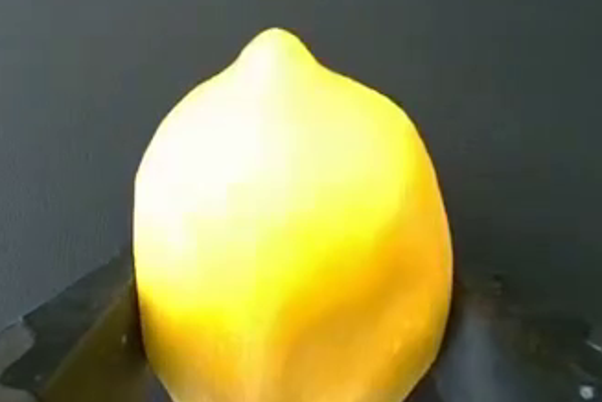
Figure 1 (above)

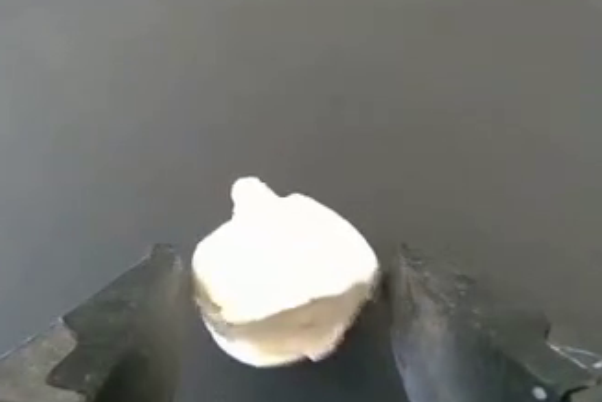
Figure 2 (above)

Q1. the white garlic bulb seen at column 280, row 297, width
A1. About 3.1 cm

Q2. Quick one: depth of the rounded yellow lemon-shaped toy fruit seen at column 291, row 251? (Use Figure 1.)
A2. About 7.2 cm

